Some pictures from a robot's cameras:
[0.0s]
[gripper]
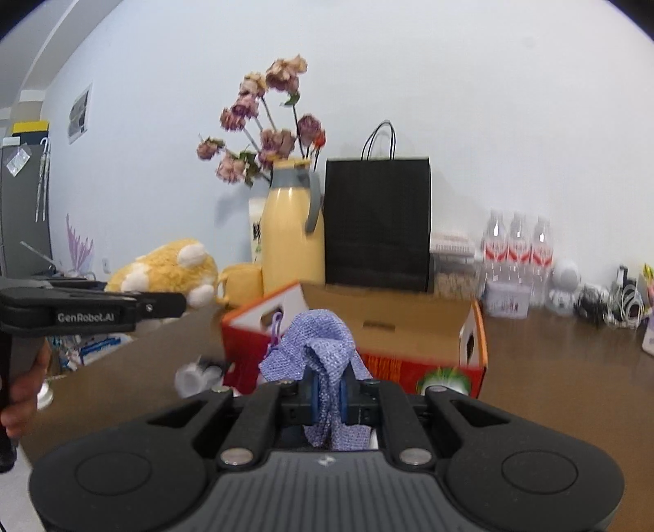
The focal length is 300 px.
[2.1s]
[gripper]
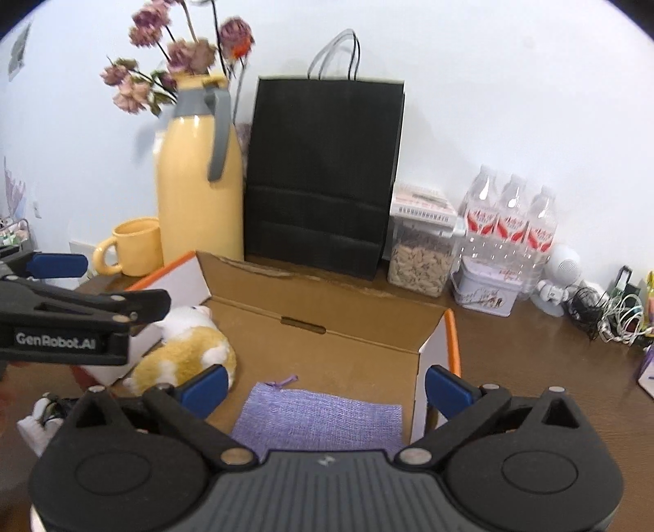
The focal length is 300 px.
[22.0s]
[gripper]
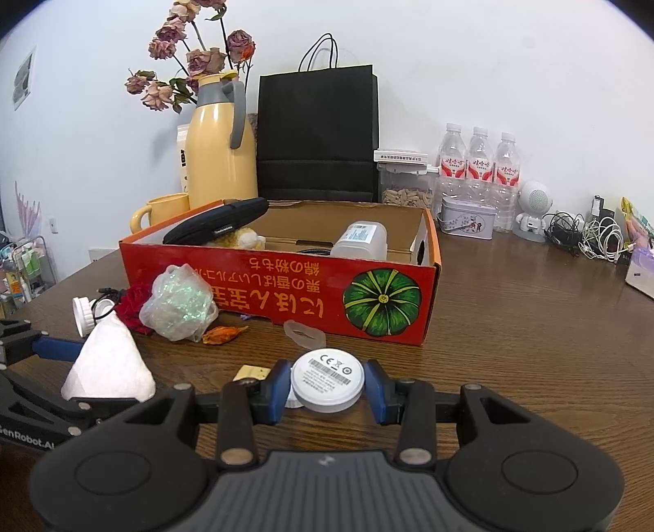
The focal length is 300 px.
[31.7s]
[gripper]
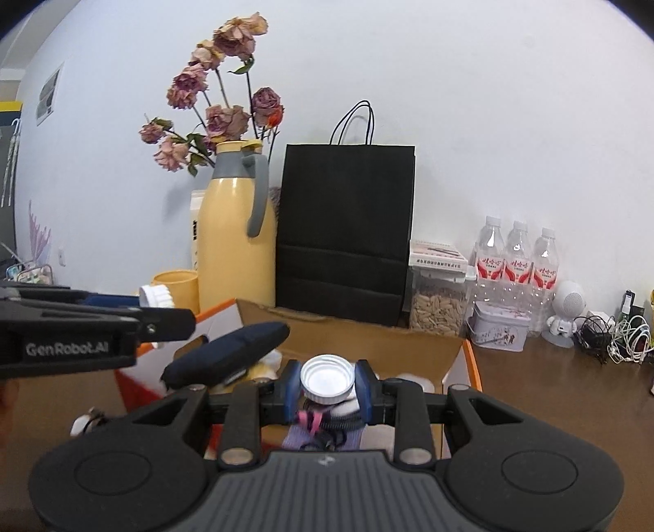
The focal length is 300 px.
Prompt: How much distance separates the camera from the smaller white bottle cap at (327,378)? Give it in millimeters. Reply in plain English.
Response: I'd say 140 mm.

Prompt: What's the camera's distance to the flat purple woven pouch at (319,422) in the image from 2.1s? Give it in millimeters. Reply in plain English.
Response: It's 250 mm away.

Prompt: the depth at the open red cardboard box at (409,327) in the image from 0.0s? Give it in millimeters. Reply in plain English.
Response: It's about 524 mm away.

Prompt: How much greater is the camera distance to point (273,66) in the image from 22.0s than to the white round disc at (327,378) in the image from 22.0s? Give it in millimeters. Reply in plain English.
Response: Depth difference is 453 mm.

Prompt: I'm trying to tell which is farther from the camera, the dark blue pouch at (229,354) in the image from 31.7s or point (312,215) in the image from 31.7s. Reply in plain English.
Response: Point (312,215) in the image from 31.7s is the farther one.

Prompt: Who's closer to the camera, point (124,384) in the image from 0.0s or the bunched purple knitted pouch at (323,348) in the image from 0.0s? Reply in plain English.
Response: The bunched purple knitted pouch at (323,348) in the image from 0.0s is nearer the lens.

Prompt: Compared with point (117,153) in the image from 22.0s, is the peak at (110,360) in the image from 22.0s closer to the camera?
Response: yes

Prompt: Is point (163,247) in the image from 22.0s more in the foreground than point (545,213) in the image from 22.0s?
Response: yes

